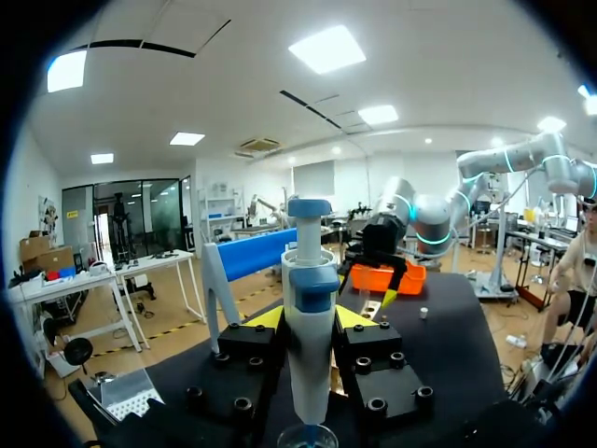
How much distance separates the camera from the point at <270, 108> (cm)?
Its depth is about 251.9cm.
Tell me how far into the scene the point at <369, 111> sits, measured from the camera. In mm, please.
I'd estimate 2634mm.
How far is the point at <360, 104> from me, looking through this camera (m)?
Its depth is about 2.469m.
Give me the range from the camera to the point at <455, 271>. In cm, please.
164.8cm or so.
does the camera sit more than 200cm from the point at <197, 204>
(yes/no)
yes
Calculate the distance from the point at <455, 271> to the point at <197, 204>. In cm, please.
About 526.6cm.
